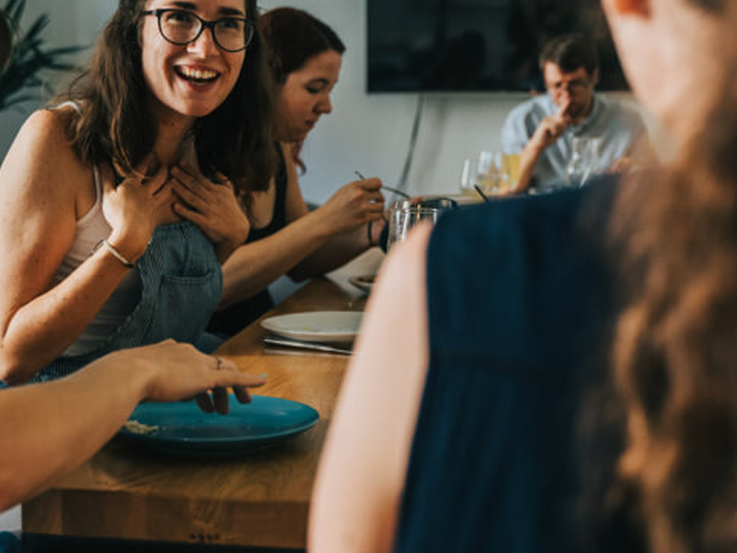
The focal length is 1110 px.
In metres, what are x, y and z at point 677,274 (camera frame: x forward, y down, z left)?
(0.45, 0.00, -0.12)

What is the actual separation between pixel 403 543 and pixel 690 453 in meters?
0.13

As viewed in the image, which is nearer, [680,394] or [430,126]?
[680,394]

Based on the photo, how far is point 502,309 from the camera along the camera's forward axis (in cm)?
49

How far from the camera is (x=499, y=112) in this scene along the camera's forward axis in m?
5.35

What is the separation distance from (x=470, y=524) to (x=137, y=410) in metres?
0.81

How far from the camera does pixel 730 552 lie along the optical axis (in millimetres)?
456

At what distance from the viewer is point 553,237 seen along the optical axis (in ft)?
1.64

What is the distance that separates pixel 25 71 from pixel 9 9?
1.39 ft

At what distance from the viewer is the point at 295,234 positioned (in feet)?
7.44

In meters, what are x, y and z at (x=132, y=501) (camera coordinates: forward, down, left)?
(1.02, 0.20, 0.21)

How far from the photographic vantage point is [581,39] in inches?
166

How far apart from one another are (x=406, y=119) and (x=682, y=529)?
4.95 m

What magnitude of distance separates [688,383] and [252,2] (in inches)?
65.1

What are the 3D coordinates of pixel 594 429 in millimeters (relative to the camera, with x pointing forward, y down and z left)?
(472, 64, -95)

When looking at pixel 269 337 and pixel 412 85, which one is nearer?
pixel 269 337

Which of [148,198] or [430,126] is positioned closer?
[148,198]

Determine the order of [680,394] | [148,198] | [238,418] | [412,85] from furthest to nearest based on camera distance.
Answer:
[412,85], [148,198], [238,418], [680,394]

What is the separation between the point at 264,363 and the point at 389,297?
1136mm

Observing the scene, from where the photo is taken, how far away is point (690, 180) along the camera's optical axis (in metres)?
0.44

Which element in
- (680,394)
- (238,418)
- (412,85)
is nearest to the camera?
(680,394)

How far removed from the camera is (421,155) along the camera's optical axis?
5.37 metres

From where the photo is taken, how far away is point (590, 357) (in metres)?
0.48
